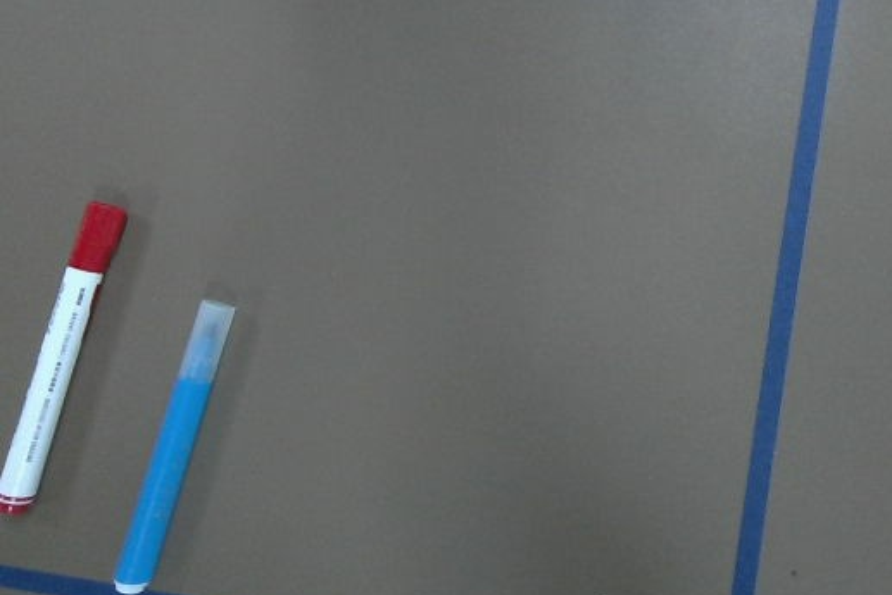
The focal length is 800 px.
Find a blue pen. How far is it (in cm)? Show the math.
Location: (166, 471)
Endpoints: (128, 593), (220, 304)
Size in the image = sqrt((220 - 128)^2 + (593 - 304)^2) = 303 px
Physical size: about 13.2 cm
Distance = focal length * physical size / size in the image = 800 * 13.2 / 303 = 34.9 cm
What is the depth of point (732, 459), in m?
0.35
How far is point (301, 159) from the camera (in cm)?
37.1
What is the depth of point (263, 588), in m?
0.36
